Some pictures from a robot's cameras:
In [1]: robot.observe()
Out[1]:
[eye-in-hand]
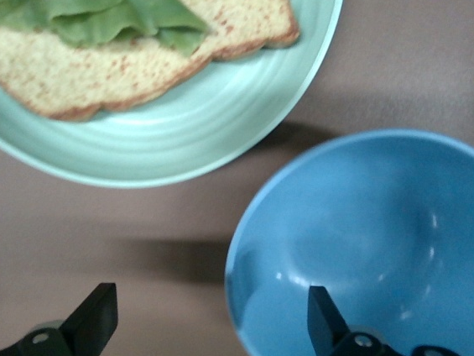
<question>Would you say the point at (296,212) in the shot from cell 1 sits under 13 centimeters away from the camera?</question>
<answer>no</answer>
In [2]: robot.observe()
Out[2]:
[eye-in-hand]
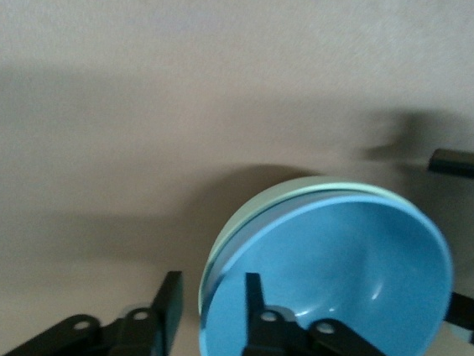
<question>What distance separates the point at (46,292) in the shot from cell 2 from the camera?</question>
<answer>The point at (46,292) in the shot from cell 2 sits about 22.0 centimeters away.</answer>
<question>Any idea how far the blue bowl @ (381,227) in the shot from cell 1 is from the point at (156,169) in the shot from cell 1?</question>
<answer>I get 13.0 centimeters.</answer>
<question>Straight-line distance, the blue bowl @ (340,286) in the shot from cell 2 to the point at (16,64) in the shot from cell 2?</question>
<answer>Looks like 23.7 centimeters.</answer>
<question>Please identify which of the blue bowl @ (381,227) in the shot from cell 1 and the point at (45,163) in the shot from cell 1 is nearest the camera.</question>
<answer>That would be the point at (45,163) in the shot from cell 1.</answer>
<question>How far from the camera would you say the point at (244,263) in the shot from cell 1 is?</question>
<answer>That's 16.5 centimeters.</answer>
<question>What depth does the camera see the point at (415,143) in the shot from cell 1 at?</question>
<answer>14.3 centimeters.</answer>
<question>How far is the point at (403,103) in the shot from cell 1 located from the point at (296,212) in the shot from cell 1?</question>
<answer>Best guess: 8.4 centimeters.</answer>
